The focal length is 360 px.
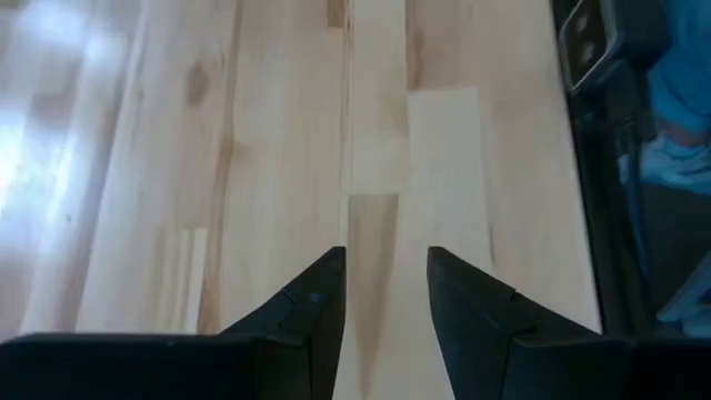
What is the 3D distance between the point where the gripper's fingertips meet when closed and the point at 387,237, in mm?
106

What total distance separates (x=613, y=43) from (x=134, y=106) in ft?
1.018

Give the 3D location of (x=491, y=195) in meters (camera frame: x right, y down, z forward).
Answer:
(0.078, -0.005, 0.211)

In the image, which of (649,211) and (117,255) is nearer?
(649,211)

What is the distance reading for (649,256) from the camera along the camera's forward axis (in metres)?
0.186

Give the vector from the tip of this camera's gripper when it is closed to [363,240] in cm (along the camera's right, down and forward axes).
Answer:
(-0.7, 0.3, 10.7)

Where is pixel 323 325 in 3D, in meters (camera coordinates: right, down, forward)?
(-0.006, 0.022, 0.065)

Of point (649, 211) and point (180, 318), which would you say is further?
point (180, 318)

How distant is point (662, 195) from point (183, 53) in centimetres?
32.5

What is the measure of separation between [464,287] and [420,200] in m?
0.142

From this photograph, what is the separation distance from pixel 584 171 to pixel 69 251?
1.116 ft

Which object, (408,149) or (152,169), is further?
(152,169)

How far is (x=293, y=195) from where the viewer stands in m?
0.232

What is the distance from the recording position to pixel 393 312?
0.203 meters

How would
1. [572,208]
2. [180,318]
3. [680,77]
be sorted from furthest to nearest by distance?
[180,318] > [572,208] > [680,77]

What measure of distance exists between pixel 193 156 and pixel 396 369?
0.634ft

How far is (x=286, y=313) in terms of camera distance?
0.065m

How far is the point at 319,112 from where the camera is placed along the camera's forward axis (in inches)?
9.62

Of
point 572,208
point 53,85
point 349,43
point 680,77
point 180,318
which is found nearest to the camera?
point 680,77

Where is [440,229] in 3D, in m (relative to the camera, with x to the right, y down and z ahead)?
(0.048, 0.015, 0.211)

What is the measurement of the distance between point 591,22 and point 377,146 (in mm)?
131

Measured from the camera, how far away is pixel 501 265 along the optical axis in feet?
0.655

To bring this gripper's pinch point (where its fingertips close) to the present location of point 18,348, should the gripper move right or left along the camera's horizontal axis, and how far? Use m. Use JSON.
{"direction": "left", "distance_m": 0.042}

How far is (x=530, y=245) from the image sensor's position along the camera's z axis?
0.655 ft

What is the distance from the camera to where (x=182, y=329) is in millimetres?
222

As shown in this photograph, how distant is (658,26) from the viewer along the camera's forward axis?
163mm

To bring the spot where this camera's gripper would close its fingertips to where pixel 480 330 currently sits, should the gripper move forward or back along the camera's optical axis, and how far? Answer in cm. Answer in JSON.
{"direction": "back", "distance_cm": 3.9}
